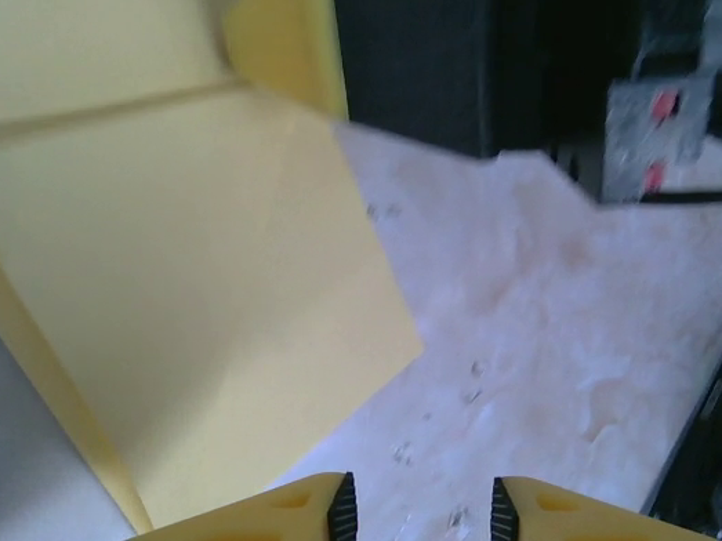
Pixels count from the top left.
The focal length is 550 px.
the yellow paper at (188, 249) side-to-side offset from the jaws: Left by 2 in.
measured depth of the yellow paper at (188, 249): 5 in.
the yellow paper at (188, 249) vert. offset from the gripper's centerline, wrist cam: Up by 1 in.
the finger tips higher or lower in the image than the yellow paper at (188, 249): Lower.
